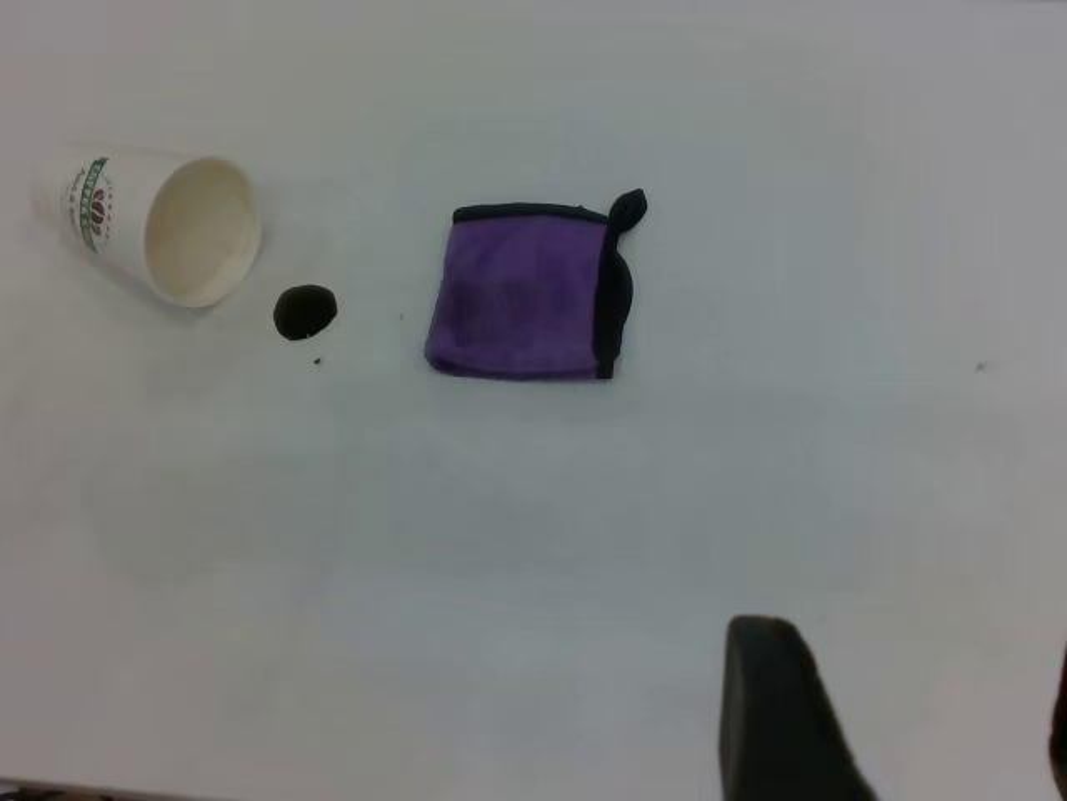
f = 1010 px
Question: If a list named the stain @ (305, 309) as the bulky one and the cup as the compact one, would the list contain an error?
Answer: yes

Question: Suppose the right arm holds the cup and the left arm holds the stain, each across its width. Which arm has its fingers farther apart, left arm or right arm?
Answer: right arm

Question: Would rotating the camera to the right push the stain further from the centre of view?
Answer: yes

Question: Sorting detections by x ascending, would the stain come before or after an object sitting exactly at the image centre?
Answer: before

